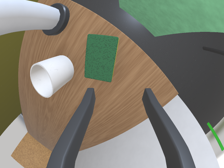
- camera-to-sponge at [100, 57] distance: 16.5cm.
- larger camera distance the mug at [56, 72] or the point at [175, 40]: The point at [175, 40].
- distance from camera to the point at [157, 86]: 20.8cm.
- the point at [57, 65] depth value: 15.9cm.
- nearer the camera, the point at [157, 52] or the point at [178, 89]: The point at [157, 52].
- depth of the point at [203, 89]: 105.1cm.
